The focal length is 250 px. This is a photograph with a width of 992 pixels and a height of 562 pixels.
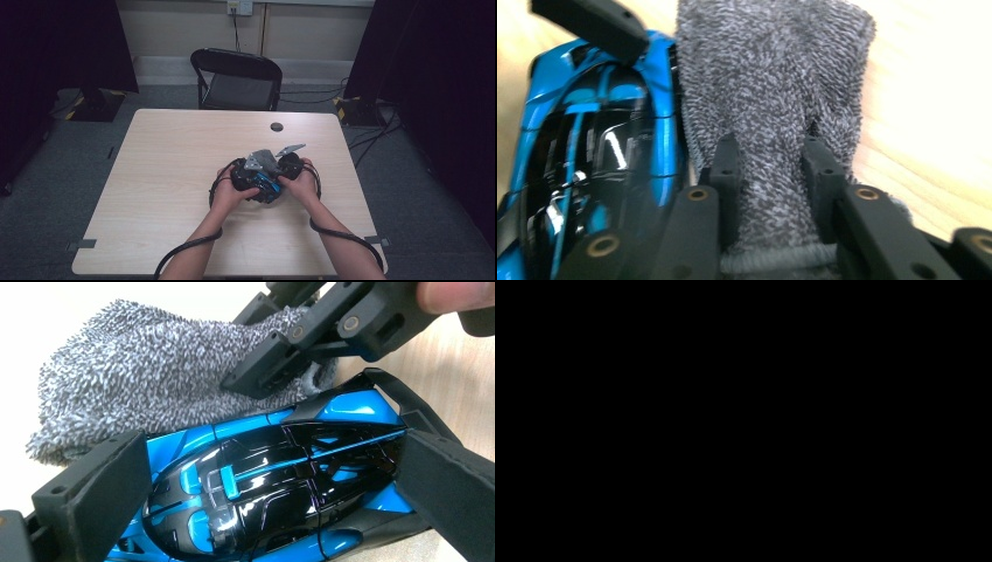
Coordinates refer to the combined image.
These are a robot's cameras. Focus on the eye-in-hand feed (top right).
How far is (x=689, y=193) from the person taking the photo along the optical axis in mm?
63

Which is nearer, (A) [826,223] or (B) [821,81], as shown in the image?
(A) [826,223]

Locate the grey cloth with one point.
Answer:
(771,76)

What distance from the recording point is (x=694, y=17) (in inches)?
3.95

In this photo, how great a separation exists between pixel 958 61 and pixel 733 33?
0.131m

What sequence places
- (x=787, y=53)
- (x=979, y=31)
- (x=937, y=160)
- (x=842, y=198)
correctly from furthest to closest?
(x=979, y=31) → (x=937, y=160) → (x=787, y=53) → (x=842, y=198)

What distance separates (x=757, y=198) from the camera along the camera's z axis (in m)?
0.068

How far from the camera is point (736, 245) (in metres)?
0.066

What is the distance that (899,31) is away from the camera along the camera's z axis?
0.148 meters

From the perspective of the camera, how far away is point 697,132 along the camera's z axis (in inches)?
3.64

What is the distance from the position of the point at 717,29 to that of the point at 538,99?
8.1 cm

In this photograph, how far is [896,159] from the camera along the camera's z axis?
118mm

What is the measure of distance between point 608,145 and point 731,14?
0.065m

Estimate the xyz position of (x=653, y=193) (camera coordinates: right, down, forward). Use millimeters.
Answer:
(-32, 19, 89)

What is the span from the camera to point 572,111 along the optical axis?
0.092m

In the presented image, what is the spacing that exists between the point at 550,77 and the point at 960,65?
206 millimetres

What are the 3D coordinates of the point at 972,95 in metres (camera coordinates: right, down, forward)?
(0.118, -0.023, 0.130)

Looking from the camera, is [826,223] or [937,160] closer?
[826,223]
